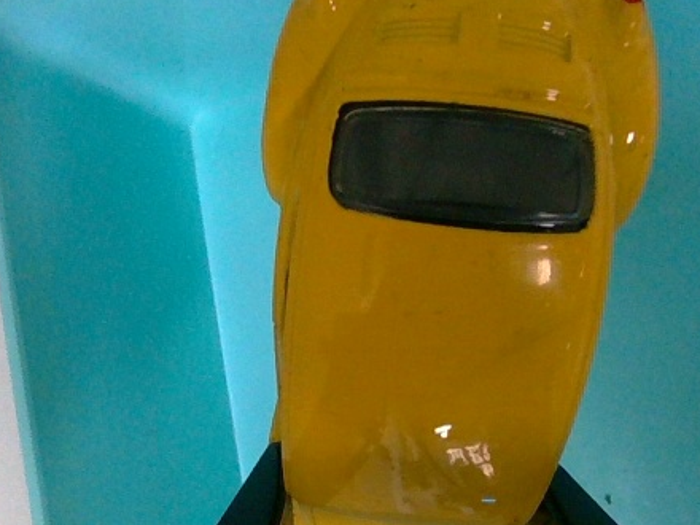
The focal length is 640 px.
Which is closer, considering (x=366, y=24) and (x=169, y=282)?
(x=366, y=24)

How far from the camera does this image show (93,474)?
0.192 metres

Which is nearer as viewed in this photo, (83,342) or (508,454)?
(508,454)

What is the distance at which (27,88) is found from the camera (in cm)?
19.4

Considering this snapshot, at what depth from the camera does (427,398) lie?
0.233ft

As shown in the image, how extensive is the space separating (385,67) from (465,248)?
0.021 meters

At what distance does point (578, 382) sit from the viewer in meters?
0.071

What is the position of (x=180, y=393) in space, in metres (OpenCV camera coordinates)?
(-0.064, 0.050, 0.236)

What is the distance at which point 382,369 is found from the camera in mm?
70

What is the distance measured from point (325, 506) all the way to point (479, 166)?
0.146 ft

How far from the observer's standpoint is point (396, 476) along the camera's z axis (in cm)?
7.4

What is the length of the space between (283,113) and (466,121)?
22 mm

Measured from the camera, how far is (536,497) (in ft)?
0.253

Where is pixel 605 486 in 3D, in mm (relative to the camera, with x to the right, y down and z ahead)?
(90, 78, 218)

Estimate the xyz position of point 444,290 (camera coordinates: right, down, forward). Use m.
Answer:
(0.010, 0.003, 0.068)

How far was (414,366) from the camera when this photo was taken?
70 mm

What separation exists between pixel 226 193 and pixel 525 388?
21.4 centimetres

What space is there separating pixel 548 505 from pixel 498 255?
0.109 feet

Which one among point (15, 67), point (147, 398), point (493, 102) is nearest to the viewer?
point (493, 102)

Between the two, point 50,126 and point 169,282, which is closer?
point 50,126

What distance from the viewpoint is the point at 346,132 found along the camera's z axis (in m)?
0.069

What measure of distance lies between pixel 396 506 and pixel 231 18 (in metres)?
0.168

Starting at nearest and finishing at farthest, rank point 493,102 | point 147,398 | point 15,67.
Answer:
point 493,102, point 15,67, point 147,398
